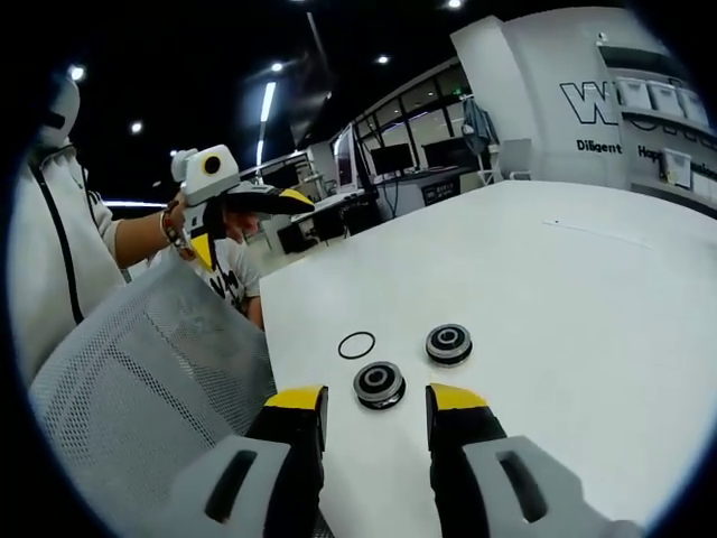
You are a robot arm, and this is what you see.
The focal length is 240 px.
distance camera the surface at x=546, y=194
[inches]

roughly 23.4 in

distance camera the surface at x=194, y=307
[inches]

roughly 9.6 in

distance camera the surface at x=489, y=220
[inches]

roughly 20.1 in

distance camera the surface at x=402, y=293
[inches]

roughly 13.2 in

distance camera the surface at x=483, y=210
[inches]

roughly 23.5 in

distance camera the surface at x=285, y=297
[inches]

roughly 17.4 in

